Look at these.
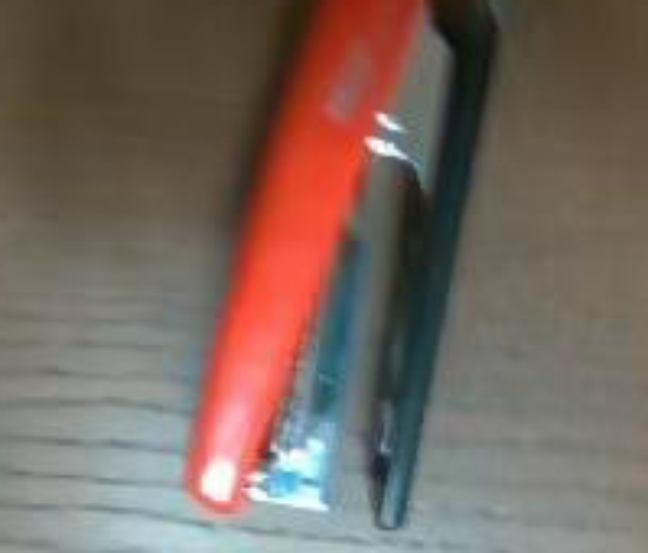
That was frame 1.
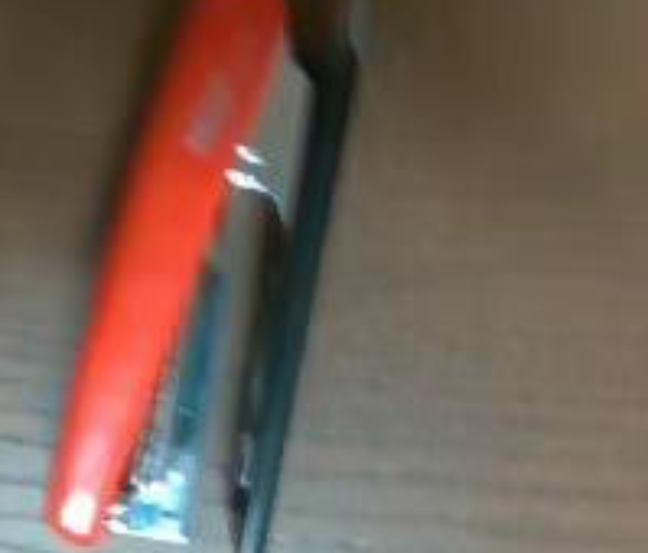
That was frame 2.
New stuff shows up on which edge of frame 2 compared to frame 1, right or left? Right
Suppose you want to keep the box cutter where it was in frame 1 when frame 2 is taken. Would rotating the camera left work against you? No
